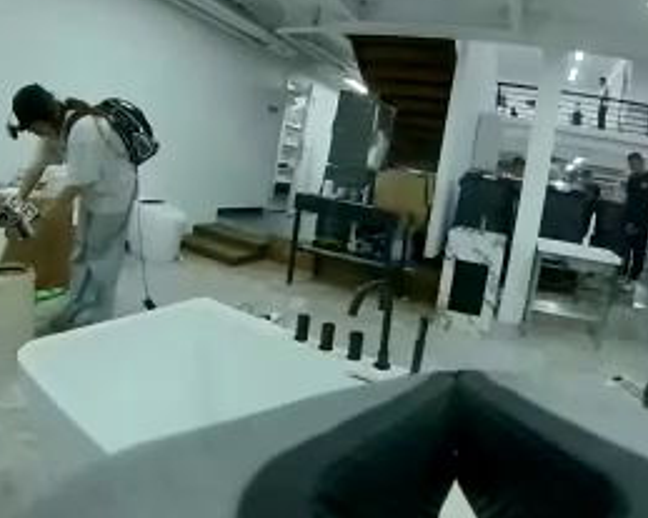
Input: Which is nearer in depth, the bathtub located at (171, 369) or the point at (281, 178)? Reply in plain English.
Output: Pretty sure it's the bathtub located at (171, 369).
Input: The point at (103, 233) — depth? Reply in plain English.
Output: I'd say 2.04 metres.
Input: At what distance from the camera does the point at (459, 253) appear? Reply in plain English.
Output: It's about 2.74 metres away.
